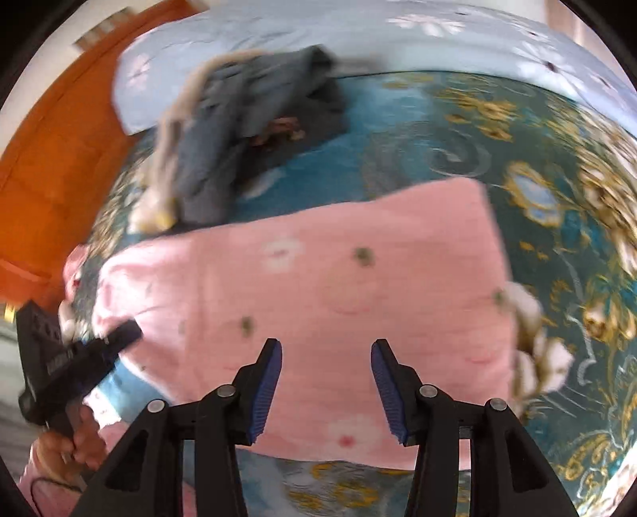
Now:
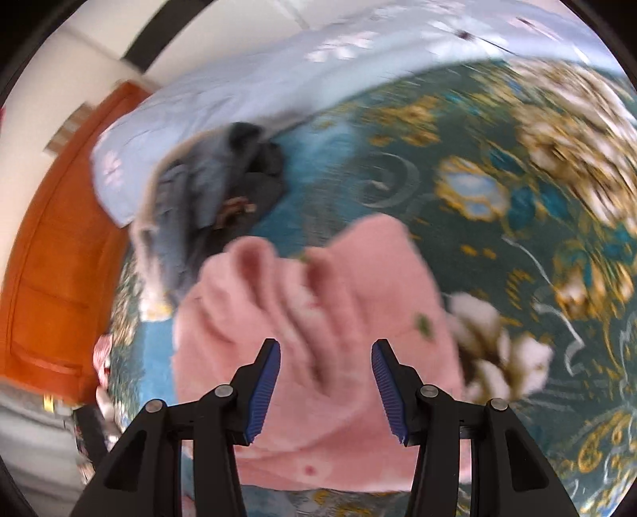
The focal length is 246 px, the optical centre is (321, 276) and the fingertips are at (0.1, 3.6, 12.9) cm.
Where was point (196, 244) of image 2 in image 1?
[231, 154]
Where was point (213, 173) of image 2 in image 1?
[278, 84]
